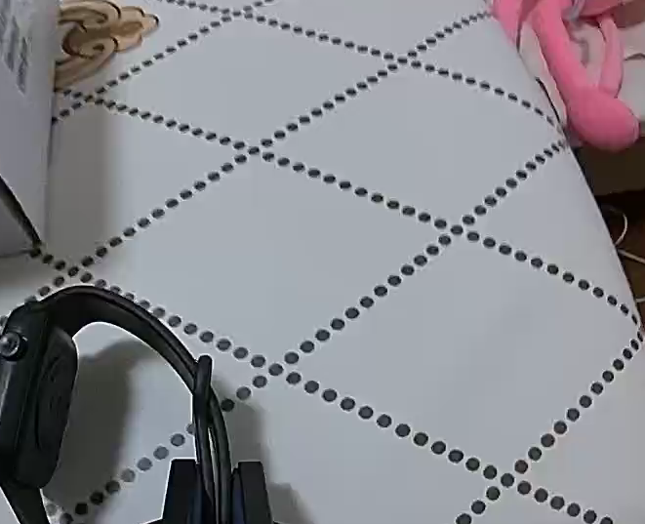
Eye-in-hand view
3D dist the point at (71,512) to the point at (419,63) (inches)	6.8
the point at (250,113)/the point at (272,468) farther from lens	point at (250,113)
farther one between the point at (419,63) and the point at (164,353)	point at (419,63)
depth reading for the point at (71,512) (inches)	4.9
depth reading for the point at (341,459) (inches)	5.3
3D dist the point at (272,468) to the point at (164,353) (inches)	1.4
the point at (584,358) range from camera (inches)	5.8
